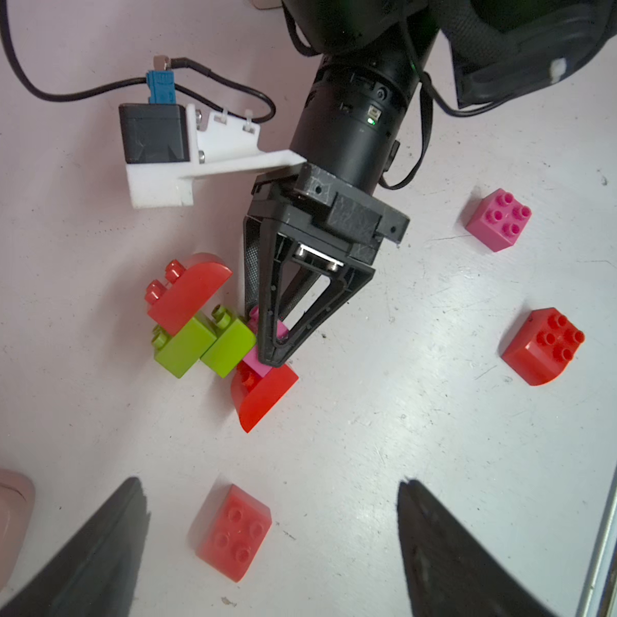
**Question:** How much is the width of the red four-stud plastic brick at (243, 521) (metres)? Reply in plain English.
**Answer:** A gripper closing on the red four-stud plastic brick at (243, 521) needs an opening of about 0.032 m.

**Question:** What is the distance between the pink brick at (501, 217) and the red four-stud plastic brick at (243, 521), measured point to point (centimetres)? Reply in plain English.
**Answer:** Measured point to point, the pink brick at (501, 217) and the red four-stud plastic brick at (243, 521) are 27.6 cm apart.

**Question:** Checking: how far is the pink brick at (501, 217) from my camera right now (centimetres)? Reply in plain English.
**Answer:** The camera is separated from the pink brick at (501, 217) by 26.2 cm.

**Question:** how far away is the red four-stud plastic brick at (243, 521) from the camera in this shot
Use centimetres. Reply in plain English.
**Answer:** In camera coordinates, the red four-stud plastic brick at (243, 521) has a depth of 22.3 cm.

